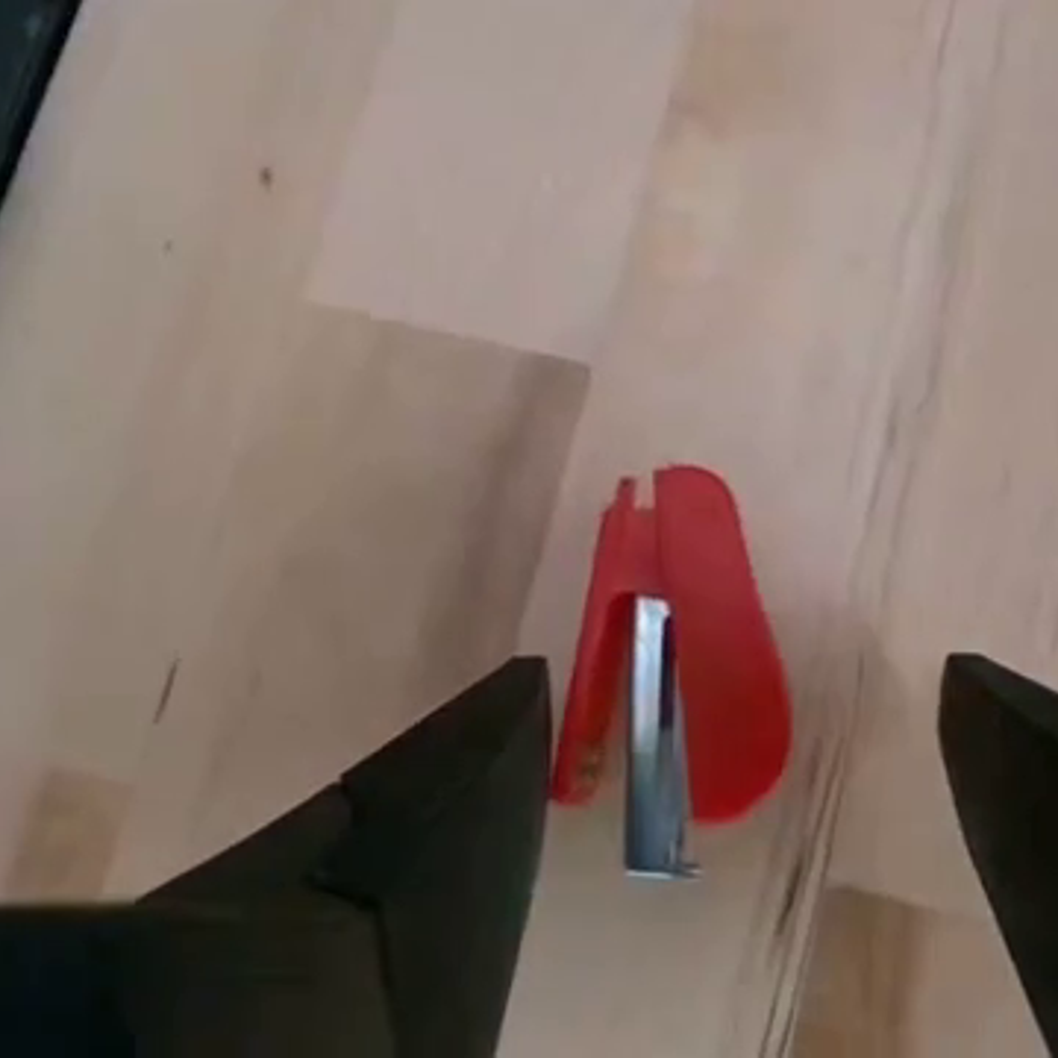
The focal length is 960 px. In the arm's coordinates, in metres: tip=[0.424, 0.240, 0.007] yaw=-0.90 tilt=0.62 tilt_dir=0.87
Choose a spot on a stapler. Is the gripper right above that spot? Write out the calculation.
Stapler: at (674, 677)
Spot straight below the gripper: (762, 693)
Error right in the picture ≈ -0.009 m
Error up in the picture ≈ 0.002 m
Picture right, in the arm's axes = (cos(yaw), sin(yaw)) = (cos(-0.90), sin(-0.90)) = (0.622, -0.783)
Picture up, in the arm's axes = (-sin(yaw), cos(yaw)) = (0.783, 0.622)
Move = error right × picture right + error up × picture up = -0.009 × (0.622, -0.783) + 0.002 × (0.783, 0.622) = (-0.004, 0.008) m
Target = tip + move = (0.424, 0.240) + (-0.004, 0.008) = (0.420, 0.248) m
Length of the move = √((-0.004)² + 0.008²) = 0.009 m
Lined up (within 0.02 m)? 0.009 < 0.02, so yes
